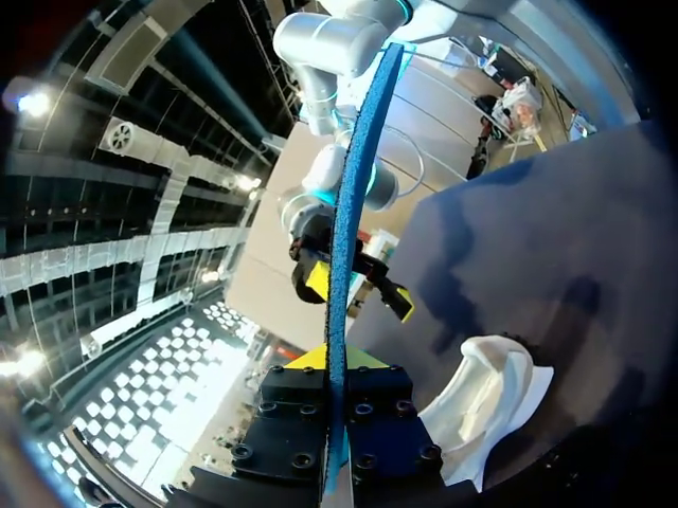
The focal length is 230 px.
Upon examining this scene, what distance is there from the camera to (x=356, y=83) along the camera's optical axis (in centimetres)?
139.6

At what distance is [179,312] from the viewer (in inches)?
251.62

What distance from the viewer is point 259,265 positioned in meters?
2.430

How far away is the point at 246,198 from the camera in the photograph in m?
7.140

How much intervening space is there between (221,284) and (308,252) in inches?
335.54

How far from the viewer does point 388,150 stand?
1938mm

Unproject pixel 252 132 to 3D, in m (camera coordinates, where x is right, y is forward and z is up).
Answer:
(-2.606, 5.768, 3.907)

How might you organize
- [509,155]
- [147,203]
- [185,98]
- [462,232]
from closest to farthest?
[462,232], [509,155], [185,98], [147,203]

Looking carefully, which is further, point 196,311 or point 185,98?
point 196,311

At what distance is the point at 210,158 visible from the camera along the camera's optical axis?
4984 millimetres

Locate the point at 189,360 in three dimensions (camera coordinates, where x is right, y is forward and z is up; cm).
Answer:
(-470.0, 544.8, -320.7)

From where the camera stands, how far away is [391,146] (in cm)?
192.7

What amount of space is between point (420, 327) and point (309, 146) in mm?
1972

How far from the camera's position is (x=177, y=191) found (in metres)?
4.312

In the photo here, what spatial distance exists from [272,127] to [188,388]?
8.729 meters

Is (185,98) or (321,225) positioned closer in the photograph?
(321,225)

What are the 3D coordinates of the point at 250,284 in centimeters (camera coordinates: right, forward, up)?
(-102.3, 250.1, -29.3)

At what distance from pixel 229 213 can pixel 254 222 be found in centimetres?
580.3

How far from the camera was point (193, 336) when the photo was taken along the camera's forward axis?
6096mm

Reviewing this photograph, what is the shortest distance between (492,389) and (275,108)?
7792 mm

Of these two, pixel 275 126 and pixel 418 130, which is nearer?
pixel 418 130

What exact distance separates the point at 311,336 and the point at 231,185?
5776mm

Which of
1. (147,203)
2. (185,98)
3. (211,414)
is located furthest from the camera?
(211,414)
